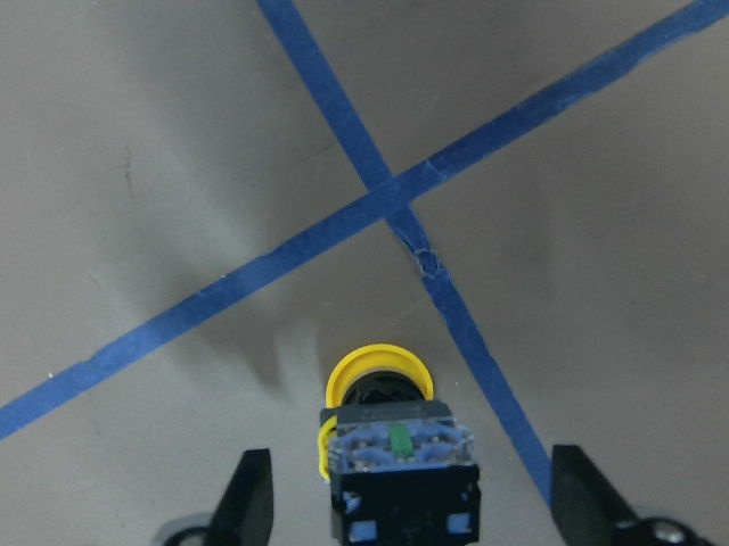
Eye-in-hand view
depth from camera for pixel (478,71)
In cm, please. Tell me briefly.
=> About 18.1 centimeters.
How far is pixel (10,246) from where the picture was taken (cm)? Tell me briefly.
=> Around 17.9 centimeters.
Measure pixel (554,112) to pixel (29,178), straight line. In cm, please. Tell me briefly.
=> roughly 18.0 centimeters
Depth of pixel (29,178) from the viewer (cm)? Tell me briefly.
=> Close to 17.5 centimeters.
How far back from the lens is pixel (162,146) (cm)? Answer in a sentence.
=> It's roughly 17.7 centimeters from the lens.
